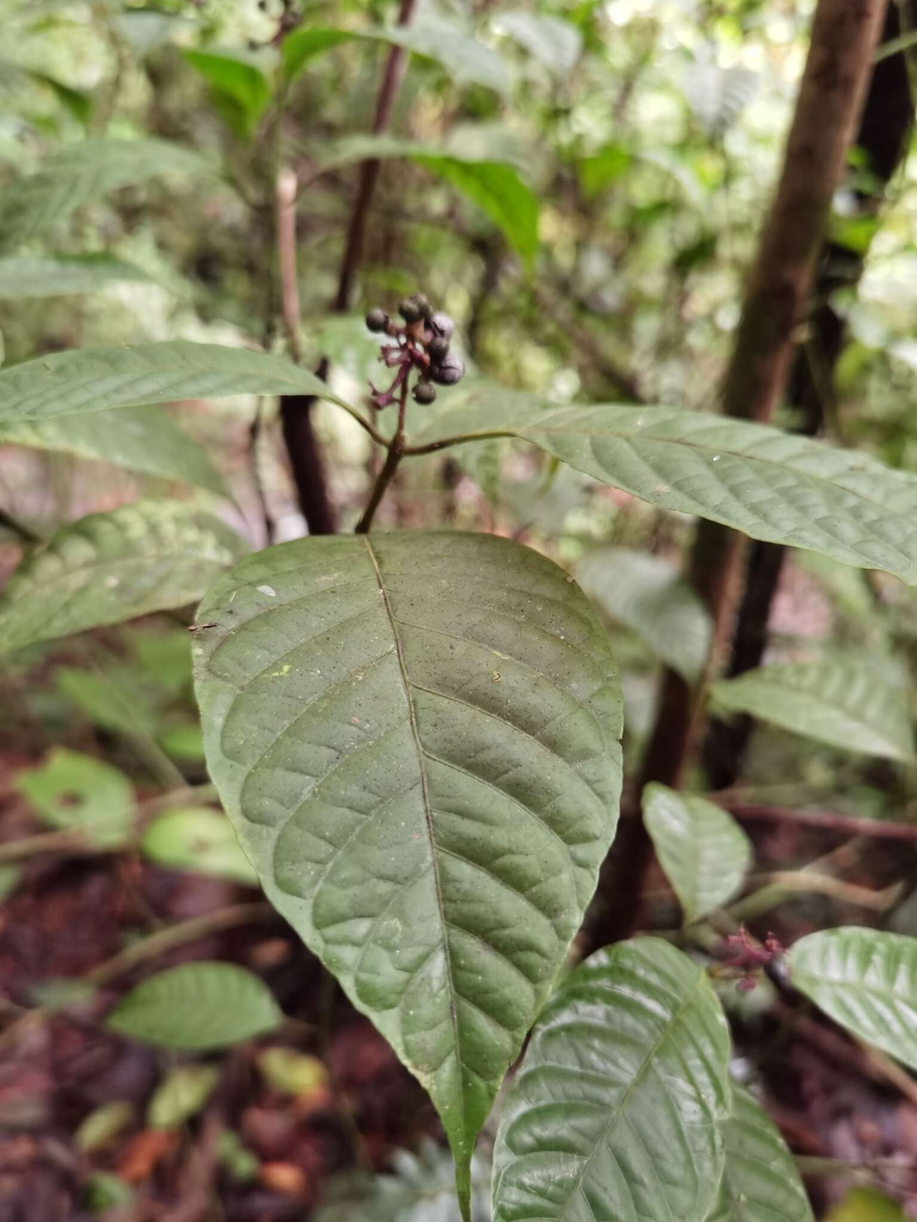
Now determine: the blurred green leaf located at (197, 1008) or the berry cluster located at (416, 349), which is farther from the camera?
[A] the berry cluster
[B] the blurred green leaf
[B] the blurred green leaf
Let me know the depth of the green leaf located at (419, 781).
[A] 183 mm
[B] 104 mm
[A] 183 mm
What depth would a depth sensor at the camera report for the point at (539, 721)?
[A] 195 mm
[B] 99 mm
[A] 195 mm
